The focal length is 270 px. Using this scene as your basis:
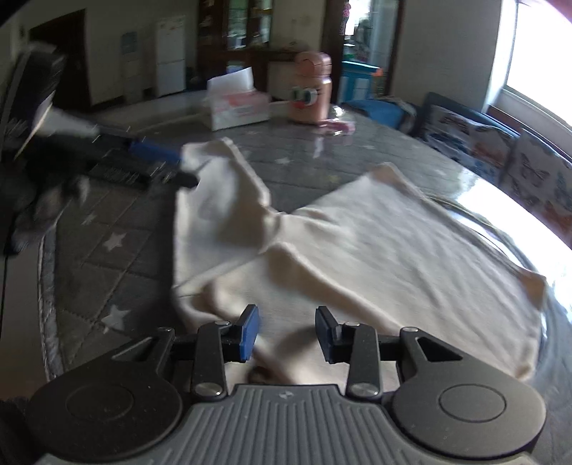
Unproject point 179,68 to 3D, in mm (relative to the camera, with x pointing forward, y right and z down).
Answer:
(3458, -1819, -3014)

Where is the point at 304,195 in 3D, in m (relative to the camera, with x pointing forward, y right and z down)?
(0.302, 0.020, -0.060)

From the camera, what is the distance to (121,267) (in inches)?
7.94

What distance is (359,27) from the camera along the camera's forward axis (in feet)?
9.423

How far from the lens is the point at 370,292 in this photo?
0.205m

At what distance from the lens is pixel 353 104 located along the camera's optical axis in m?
1.339

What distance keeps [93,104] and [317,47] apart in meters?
3.840

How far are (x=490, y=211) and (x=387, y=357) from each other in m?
0.402

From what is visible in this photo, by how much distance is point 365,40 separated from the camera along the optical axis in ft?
10.031

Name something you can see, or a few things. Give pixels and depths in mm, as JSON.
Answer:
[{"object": "tissue box", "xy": [237, 104], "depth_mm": 435}, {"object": "table", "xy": [118, 250], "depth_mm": 215}, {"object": "pink bottle", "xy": [311, 95], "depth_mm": 456}]

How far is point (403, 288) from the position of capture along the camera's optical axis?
213mm

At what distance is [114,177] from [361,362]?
0.625 ft

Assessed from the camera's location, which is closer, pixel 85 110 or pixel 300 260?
pixel 300 260

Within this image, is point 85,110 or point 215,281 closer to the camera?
point 215,281

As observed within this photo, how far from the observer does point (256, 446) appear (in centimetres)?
3.9

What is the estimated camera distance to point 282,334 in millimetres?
163

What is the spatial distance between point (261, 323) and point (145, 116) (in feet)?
12.563

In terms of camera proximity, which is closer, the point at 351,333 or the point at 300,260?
the point at 351,333
